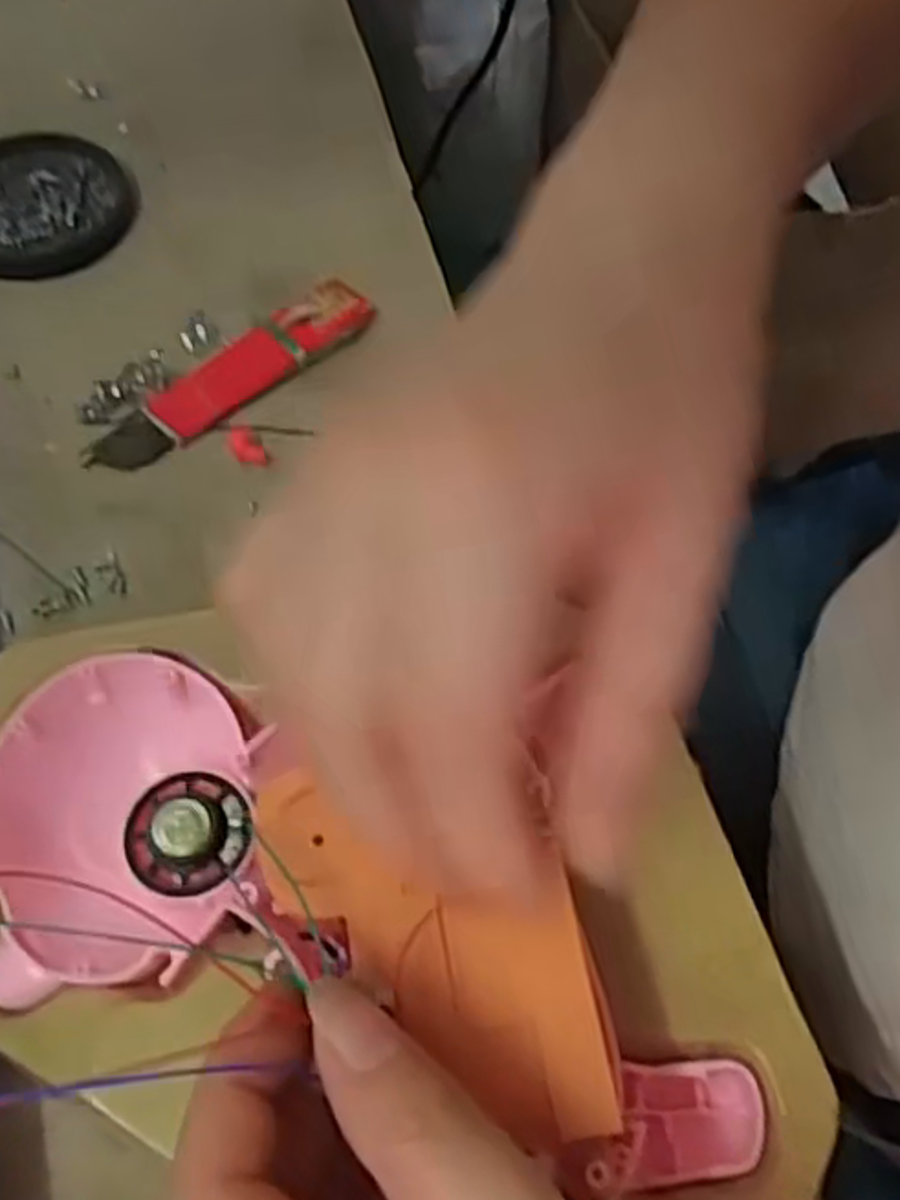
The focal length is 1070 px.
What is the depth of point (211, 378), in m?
0.345
